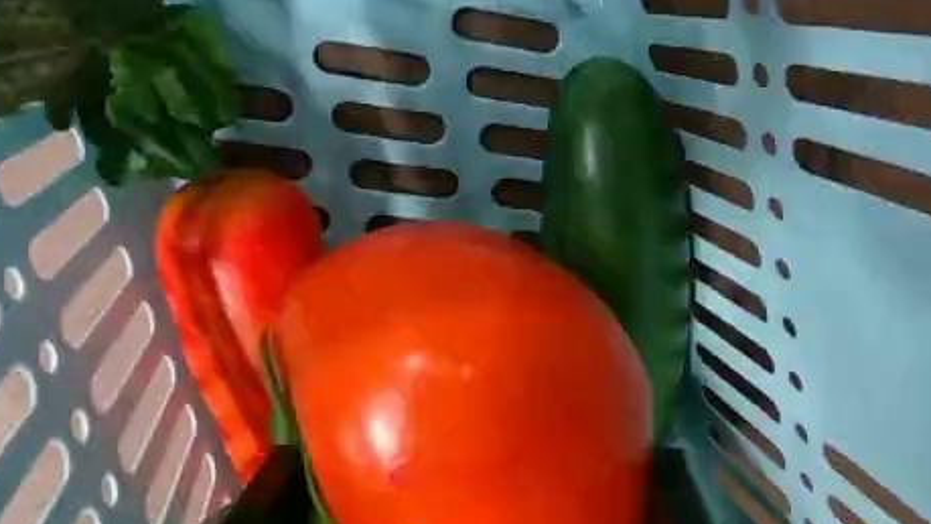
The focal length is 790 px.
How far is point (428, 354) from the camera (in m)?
0.124
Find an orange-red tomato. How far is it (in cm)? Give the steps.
Location: (471, 390)
Endpoints: (315, 474), (651, 426)
Span in pixels = √((651 - 315)² + (474 - 426)²) = 339 px
True span ≈ 5.8 cm
Depth = focal length × true span / span in pixels = 790 × 5.8 / 339 = 13.5 cm
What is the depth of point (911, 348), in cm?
16.1
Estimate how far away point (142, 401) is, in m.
0.191
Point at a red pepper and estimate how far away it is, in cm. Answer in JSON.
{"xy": [236, 234], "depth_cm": 19.2}
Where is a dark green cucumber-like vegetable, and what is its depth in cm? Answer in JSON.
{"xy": [615, 214], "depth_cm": 21.8}
